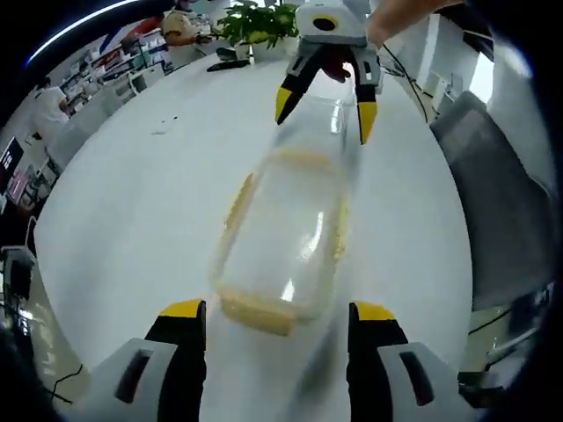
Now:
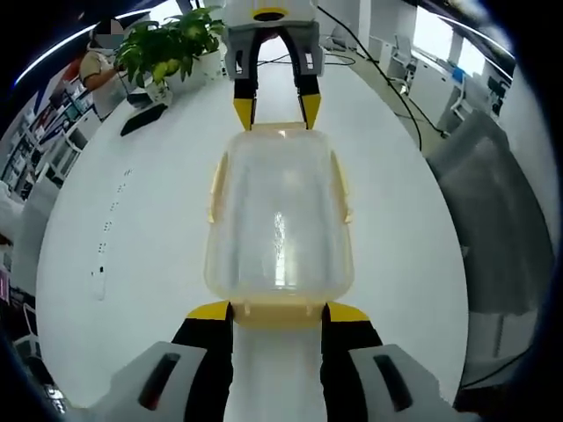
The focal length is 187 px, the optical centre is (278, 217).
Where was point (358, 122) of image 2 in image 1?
[385, 96]
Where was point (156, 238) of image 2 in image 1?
[236, 105]
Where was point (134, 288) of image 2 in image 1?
[204, 123]
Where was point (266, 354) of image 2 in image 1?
[297, 154]
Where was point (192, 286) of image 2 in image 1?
[257, 120]
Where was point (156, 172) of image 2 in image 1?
[242, 85]
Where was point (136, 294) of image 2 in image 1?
[205, 125]
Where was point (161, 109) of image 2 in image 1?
[244, 64]
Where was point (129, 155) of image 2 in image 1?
[217, 79]
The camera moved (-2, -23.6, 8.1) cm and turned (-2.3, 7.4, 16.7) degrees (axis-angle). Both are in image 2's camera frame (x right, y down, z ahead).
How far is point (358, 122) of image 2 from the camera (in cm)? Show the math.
Same point in image 1: (385, 96)
Lens distortion: too large to triangulate
Estimated depth ≈ 31.0 cm
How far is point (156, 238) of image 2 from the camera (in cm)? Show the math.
Same point in image 1: (236, 105)
Lens distortion: too large to triangulate
Estimated depth ≈ 22.1 cm
